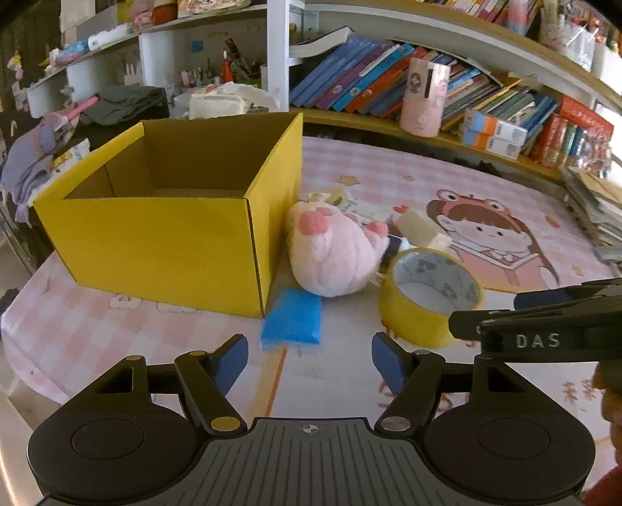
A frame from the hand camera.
**Question:** If the image is split into two equal columns numbered 0 and 1 from the right, which holds the pink cylinder at pixel <426, 97>, column 0 or column 1?
A) column 1 B) column 0
**Answer:** B) column 0

**Question:** Of the two sideways gaps around the pink cylinder at pixel <426, 97>, is the gap to the left border the larger one?
A) no B) yes
**Answer:** B) yes

**Question:** To carry something from the cream block at pixel <422, 230> over to the blue packet at pixel <293, 321>, which direction in the camera image does the arm travel, right or left?
A) left B) right
**Answer:** A) left

**Question:** Does the part of the open yellow cardboard box at pixel <163, 241> lie within pixel columns width / 2 to width?
A) no B) yes
**Answer:** A) no

**Question:** If a photographer sorted just the cream block at pixel <422, 230> and the pink cylinder at pixel <426, 97> into near and far layers, would the cream block at pixel <422, 230> go in the foreground or the background?
A) the background B) the foreground
**Answer:** B) the foreground

**Question:** Under the rule 'ignore the pink cylinder at pixel <426, 97> unless it is the nearer of it and the cream block at pixel <422, 230> to the lens', is the pink cylinder at pixel <426, 97> ignored?
A) yes B) no
**Answer:** A) yes

